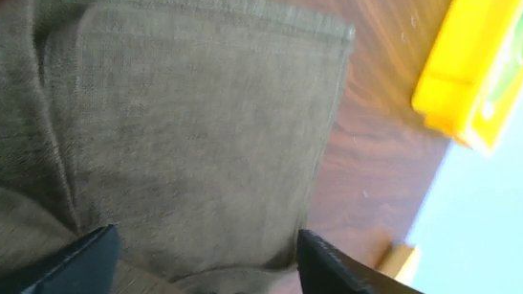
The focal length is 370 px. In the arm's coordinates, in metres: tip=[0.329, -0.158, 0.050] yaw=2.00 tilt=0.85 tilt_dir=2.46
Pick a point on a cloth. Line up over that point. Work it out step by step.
Cloth: at (159, 108)
Where the gripper would land: (145, 197)
Gap right in the image ≈ 0.010 m
Gap up in the image ≈ 0.041 m
Image right, in the arm's axes = (cos(yaw), sin(yaw)) = (cos(2.00), sin(2.00)) = (-0.416, 0.909)
Image up, in the arm's axes = (-sin(yaw), cos(yaw)) = (-0.909, -0.416)
Move = gap right × image right + gap up × image up = 0.010 × (-0.416, 0.909) + 0.041 × (-0.909, -0.416) = (-0.041, -0.008) m
New position = tip + move = (0.329, -0.158) + (-0.041, -0.008) = (0.288, -0.166) m
Distance to move = √((-0.041)² + (-0.008)²) = 0.042 m
Lined up before moving (within 0.02 m)? 0.042 ≥ 0.02, so no
